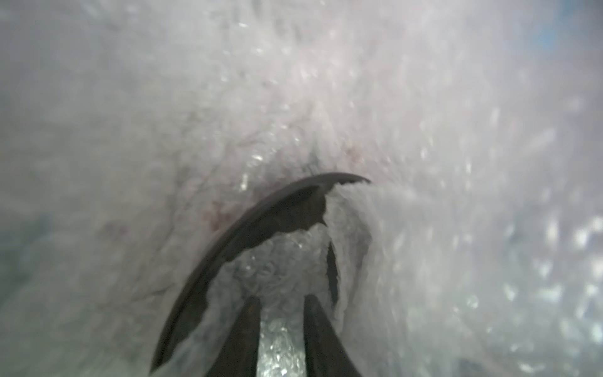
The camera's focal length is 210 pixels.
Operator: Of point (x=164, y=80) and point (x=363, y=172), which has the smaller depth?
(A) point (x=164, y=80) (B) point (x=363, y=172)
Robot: A
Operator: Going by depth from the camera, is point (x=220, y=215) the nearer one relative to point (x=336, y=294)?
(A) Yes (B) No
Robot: A
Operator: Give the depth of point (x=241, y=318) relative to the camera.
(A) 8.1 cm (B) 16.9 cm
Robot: A
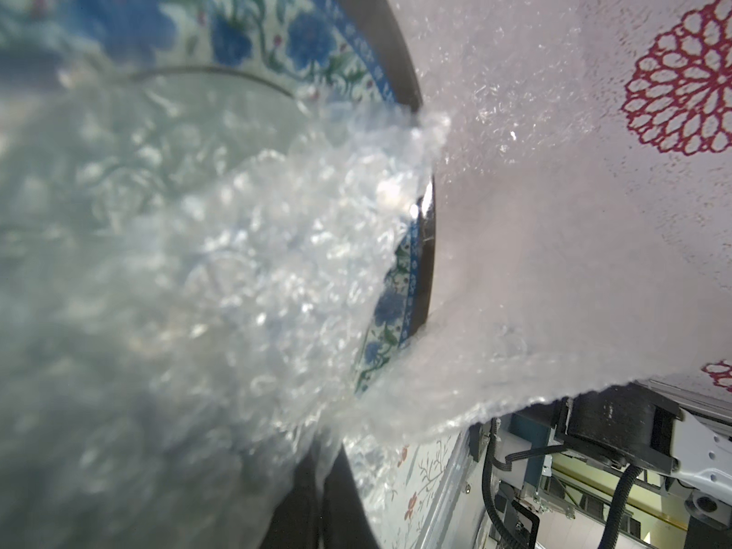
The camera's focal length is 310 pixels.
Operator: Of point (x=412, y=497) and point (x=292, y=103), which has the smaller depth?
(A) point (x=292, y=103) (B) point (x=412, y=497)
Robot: A
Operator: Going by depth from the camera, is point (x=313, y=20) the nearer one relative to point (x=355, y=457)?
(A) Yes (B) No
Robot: A
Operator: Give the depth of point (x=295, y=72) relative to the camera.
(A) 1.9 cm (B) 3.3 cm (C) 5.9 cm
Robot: C
